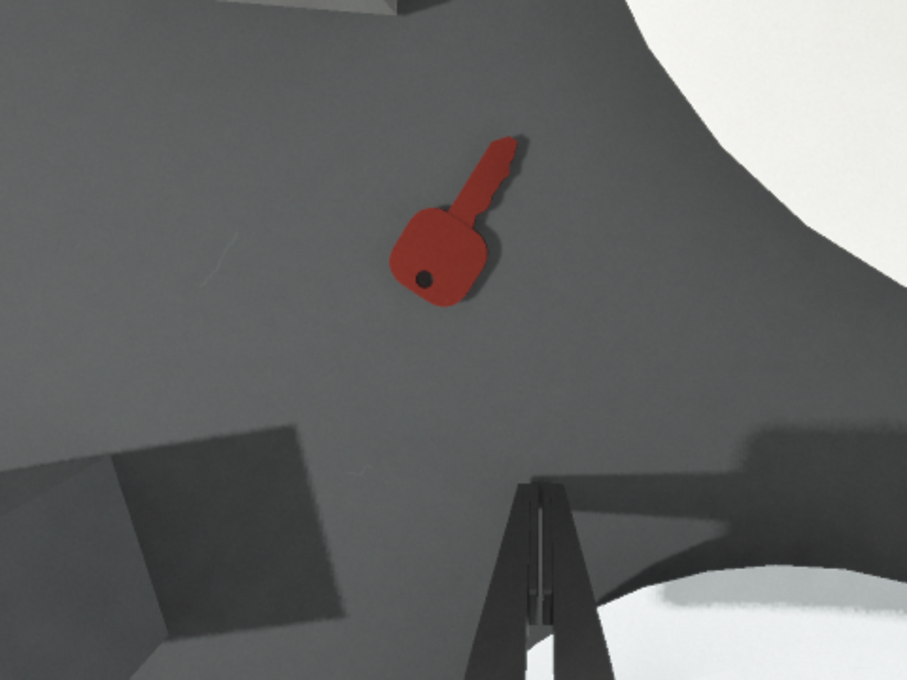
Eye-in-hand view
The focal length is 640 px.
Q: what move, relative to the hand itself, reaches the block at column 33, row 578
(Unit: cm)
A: Left by 10.2 cm / down by 0.3 cm / back by 2.8 cm
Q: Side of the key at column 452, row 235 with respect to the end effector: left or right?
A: Left
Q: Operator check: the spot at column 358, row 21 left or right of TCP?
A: Left
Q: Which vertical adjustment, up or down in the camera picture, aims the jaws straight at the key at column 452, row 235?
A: Up
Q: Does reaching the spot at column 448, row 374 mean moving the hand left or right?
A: Left
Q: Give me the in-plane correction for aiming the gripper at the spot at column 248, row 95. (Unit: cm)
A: Left by 6.3 cm / up by 8.8 cm
